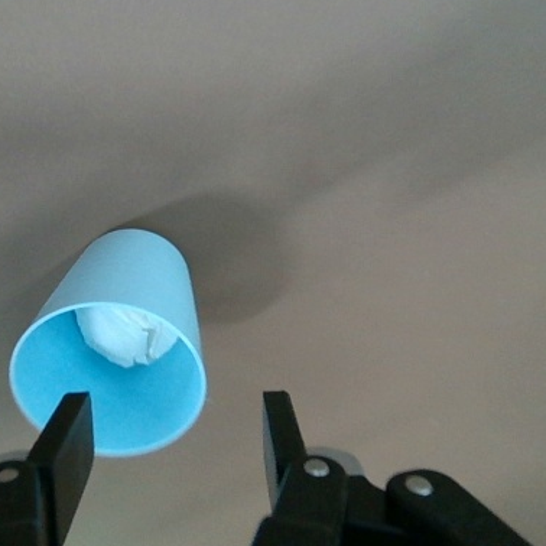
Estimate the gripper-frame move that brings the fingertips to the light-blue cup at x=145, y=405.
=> 18 mm left / 32 mm down / 74 mm forward
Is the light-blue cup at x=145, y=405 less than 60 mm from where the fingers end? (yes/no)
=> no
